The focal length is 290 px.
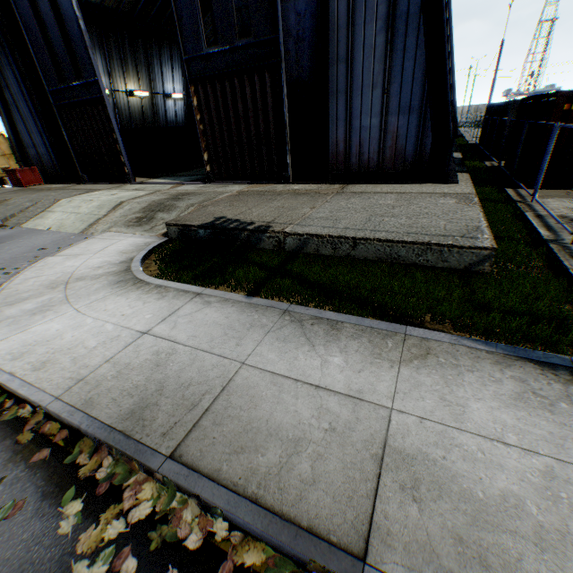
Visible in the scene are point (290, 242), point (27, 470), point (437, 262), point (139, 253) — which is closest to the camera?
point (27, 470)

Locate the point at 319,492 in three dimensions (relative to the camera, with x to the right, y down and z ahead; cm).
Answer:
(27, 173, 240)

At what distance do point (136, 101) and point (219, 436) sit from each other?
3320 centimetres

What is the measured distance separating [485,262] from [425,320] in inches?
78.0

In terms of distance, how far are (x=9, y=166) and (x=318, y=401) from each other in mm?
37496

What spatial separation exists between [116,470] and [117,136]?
17973 millimetres

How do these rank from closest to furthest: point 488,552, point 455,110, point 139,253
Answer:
point 488,552 → point 139,253 → point 455,110

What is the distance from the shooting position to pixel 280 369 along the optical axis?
367 centimetres

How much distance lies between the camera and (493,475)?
7.91ft

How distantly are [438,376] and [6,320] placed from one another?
7.18 metres

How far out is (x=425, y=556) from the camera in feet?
6.57

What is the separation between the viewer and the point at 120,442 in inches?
116

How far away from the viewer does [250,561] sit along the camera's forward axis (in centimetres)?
219

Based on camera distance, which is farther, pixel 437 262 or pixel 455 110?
pixel 455 110

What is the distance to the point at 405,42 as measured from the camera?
29.8 feet

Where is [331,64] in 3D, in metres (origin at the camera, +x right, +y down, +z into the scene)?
(1.61, -7.88, 10.19)

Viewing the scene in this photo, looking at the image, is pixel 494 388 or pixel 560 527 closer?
pixel 560 527

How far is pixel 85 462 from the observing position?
2.98 meters

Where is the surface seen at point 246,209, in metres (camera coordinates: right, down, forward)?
(-1.27, -2.43, 9.10)

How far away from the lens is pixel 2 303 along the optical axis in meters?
5.86

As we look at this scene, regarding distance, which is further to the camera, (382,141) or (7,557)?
(382,141)

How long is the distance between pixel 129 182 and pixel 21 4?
30.7 ft

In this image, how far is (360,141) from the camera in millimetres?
10930
